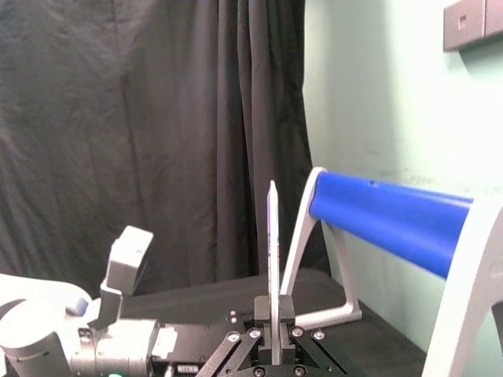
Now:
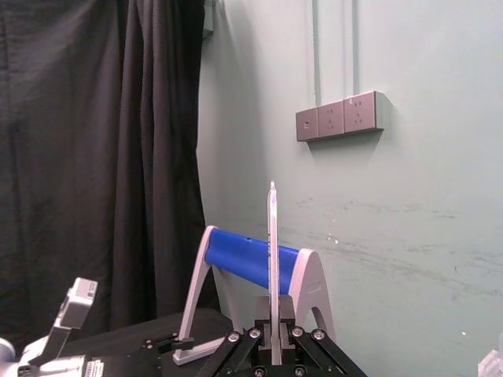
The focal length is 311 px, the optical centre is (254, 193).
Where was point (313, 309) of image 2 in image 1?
[497, 306]
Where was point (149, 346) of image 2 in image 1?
[233, 320]
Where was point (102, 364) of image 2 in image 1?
[175, 335]
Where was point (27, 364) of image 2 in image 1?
[86, 326]
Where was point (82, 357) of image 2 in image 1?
[152, 322]
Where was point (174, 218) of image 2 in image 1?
[277, 165]
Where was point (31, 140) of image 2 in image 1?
[139, 91]
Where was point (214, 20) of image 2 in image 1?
out of view
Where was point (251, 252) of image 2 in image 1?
[377, 202]
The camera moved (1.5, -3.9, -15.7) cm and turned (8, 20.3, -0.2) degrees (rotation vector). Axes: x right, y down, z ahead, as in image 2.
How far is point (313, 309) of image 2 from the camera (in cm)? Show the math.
Match in image 1: (497, 306)
Lens distortion: small
Without the rotation = (497, 306) rotated by (-8, -20.3, 0.2) degrees = (361, 333)
Shift in x = 361 - 313 = 48 px
Pixels from centre = 361 - 254 = 107 px
Depth = (focal length × move right - pixels from centre × move ahead) / shift = (311 × 1.5 - 107 × (-15.7)) / 48 = (466.5 - (-1679.9)) / 48 = 2146.4 / 48 = 44.7 cm
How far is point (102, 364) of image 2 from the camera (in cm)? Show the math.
Match in image 1: (175, 335)
Lens distortion: small
Without the rotation = (175, 335) rotated by (-8, -20.3, 0.2) degrees = (24, 425)
Shift in x = 24 - 102 = -78 px
Pixels from centre = 24 - 254 = -230 px
Depth = (focal length × move right - pixels from centre × move ahead) / shift = (311 × 1.5 - (-230) × (-15.7)) / (-78) = (466.5 - 3611) / (-78) = -3144.5 / (-78) = 40.3 cm
